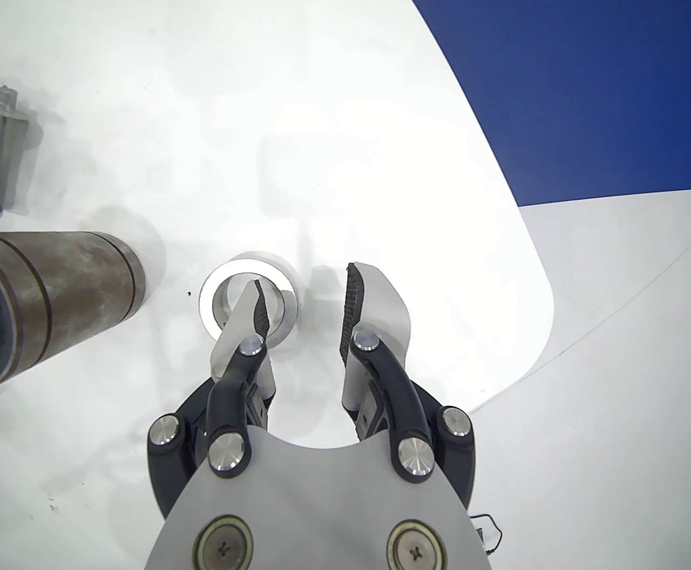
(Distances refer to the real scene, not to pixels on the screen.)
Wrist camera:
d(the spot at <357, 399>, the spot at <124, 86>)	182mm
measured depth of the spot at <562, 96>	190mm
viewer distance to the dark steel cylinder @ <64, 292>	91mm
the spot at <448, 175> / the spot at <368, 52> distance	76mm
